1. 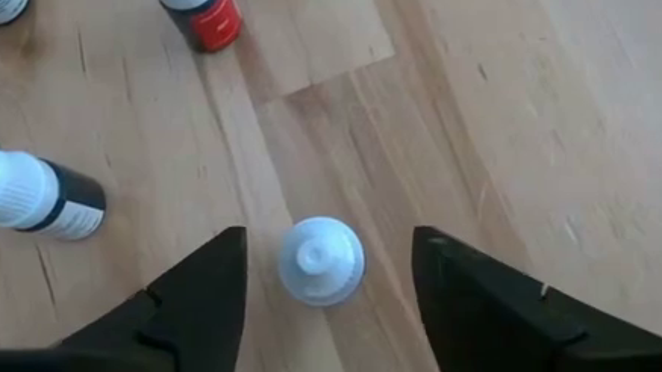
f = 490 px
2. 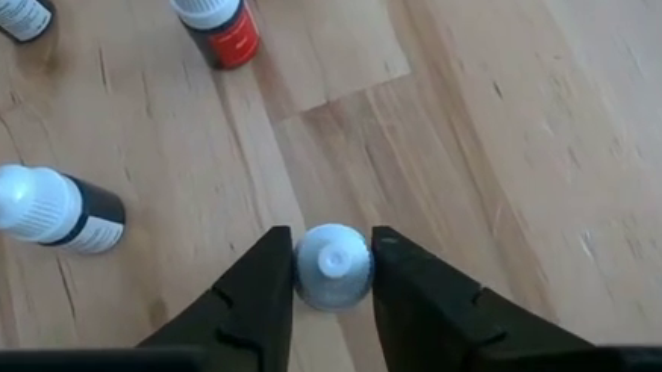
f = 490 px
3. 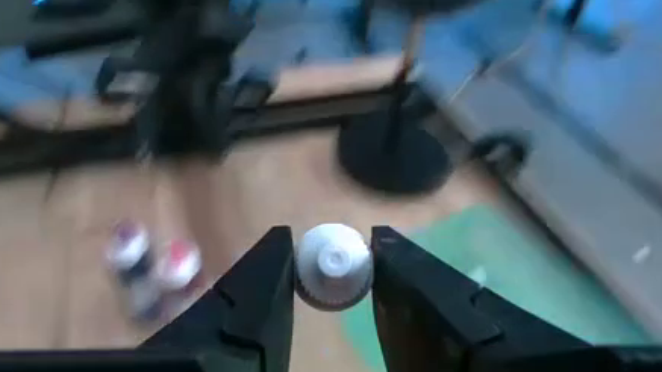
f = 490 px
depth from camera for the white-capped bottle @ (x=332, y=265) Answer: around 99 millimeters
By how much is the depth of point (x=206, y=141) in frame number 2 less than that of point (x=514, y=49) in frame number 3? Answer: 2644 millimeters
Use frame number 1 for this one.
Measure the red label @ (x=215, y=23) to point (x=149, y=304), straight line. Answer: around 88 millimeters
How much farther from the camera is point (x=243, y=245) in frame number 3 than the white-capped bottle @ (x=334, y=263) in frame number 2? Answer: 432 millimeters
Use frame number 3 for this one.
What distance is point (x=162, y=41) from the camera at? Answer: around 436 millimeters
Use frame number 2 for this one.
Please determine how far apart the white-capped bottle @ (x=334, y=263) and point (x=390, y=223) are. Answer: around 47 millimeters
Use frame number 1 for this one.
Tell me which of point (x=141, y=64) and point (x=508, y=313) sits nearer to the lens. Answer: point (x=508, y=313)
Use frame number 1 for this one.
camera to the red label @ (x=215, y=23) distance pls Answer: around 130 millimeters
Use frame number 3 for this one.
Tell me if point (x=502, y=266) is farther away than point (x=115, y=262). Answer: yep
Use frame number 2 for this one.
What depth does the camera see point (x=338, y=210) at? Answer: around 137 millimeters
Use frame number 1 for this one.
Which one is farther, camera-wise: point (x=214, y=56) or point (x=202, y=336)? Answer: point (x=214, y=56)
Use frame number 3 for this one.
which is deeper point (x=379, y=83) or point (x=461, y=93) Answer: point (x=461, y=93)
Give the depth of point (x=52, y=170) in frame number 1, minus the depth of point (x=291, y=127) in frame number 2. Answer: -31 millimeters
